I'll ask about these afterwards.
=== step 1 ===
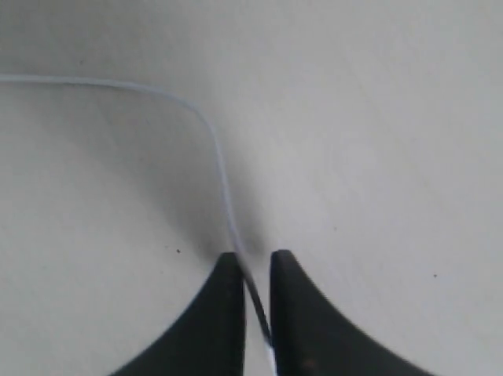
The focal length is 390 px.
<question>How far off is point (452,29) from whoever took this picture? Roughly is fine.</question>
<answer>It's about 6 in away.</answer>
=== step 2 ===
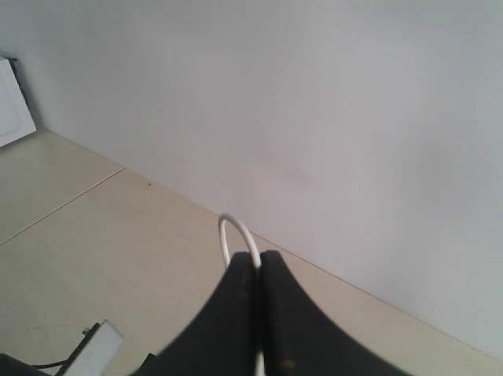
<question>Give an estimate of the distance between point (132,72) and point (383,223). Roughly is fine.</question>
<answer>I get 24 in.</answer>
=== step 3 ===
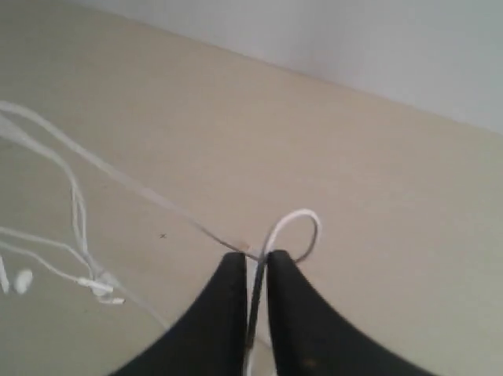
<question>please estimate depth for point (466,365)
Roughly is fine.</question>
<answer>The depth is 19 in.</answer>
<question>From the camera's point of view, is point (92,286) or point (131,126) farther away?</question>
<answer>Point (131,126) is further away.</answer>
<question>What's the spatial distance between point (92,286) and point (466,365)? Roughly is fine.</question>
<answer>I get 19 in.</answer>
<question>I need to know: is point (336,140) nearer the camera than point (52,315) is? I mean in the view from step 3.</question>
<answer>no</answer>
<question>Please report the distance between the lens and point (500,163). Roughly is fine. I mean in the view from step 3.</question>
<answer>I'd say 25 in.</answer>
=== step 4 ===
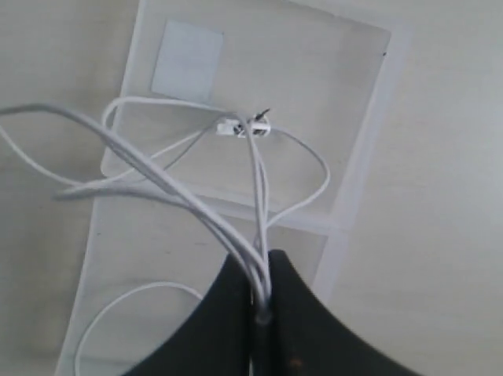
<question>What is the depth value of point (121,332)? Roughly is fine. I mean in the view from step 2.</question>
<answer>Looks like 29 in.</answer>
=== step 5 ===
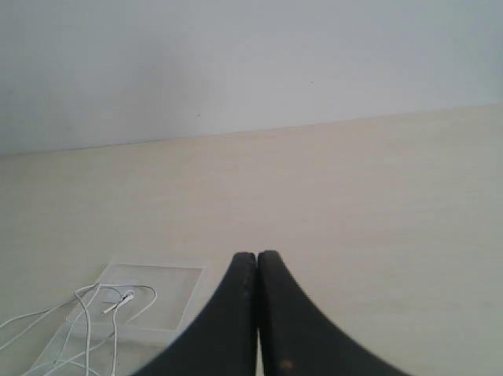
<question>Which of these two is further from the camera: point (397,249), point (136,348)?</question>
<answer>The more distant is point (397,249).</answer>
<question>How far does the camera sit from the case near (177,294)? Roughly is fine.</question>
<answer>That's 15 in.</answer>
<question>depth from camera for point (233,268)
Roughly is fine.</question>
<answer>Point (233,268) sits about 4 in away.</answer>
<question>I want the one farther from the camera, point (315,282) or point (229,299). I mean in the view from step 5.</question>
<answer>Point (315,282) is farther.</answer>
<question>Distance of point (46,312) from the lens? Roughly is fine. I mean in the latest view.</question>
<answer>Maybe 15 in.</answer>
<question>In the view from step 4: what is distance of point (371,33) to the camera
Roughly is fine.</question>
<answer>Roughly 7 in.</answer>
